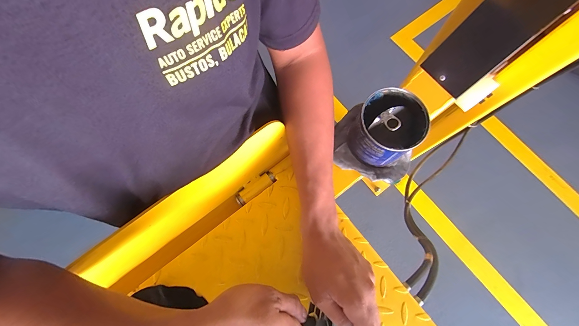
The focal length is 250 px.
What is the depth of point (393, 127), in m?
0.359
